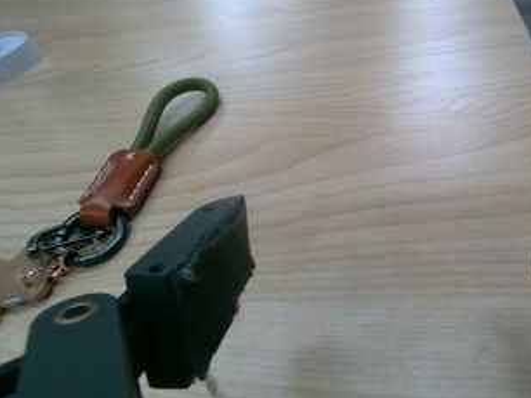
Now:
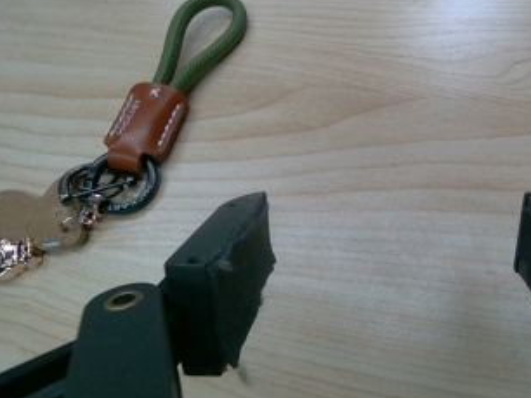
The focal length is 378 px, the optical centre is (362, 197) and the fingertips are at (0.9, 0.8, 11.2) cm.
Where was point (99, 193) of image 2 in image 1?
[67, 247]
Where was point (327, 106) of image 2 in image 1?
[287, 153]
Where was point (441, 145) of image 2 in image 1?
[395, 169]
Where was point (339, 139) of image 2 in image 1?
[299, 177]
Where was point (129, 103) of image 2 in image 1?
[106, 168]
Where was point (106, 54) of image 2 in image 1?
[93, 138]
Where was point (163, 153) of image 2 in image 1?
[133, 206]
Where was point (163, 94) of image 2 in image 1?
[138, 157]
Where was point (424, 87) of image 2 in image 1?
[376, 127]
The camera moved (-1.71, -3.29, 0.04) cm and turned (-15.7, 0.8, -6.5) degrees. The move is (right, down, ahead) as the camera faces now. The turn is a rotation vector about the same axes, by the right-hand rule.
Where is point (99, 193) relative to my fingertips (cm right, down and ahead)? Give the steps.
Same point in image 1: (67, 247)
Lens distortion: small
Without the rotation = (67, 247) rotated by (15.7, -0.8, 6.5) degrees = (56, 108)
Disparity in y = 108 - 193 = -85 px
Pixels from centre = 108 - 197 = -89 px
Depth = (focal length * move down - pixels from centre * move ahead) / disparity = (378 * (-3.29) - (-89) * 0.04) / (-85) = (-1243.62 - (-3.56)) / (-85) = -1240.06 / (-85) = 14.6 cm
Right of the camera: about -10.3 cm
Down from the camera: about -0.1 cm
Offset = (right, down, depth) - fingertips = (-10.3, -0.1, 14.6) - (0.9, 0.8, 11.2) = (-11.2, -0.9, 3.4) cm
Between the fingers? no
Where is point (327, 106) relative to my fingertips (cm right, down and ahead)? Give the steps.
Same point in image 1: (287, 153)
Lens distortion: small
Without the rotation = (287, 153) rotated by (15.7, -0.8, 6.5) degrees = (288, 32)
Disparity in y = 32 - 106 = -74 px
Pixels from centre = 32 - 197 = -165 px
Depth = (focal length * move down - pixels from centre * move ahead) / disparity = (378 * (-3.29) - (-165) * 0.04) / (-74) = (-1243.62 - (-6.6)) / (-74) = -1237.02 / (-74) = 16.7 cm
Right of the camera = (x - centre x) * depth / focal length = (327 - 362) * 16.7 / 378 = -1.5 cm
Down from the camera = (y - centre y) * depth / focal length = (106 - 197) * 16.7 / 378 = -4.0 cm
Offset = (right, down, depth) - fingertips = (-1.5, -4.0, 16.7) - (0.9, 0.8, 11.2) = (-2.4, -4.8, 5.5) cm
Between the fingers? no
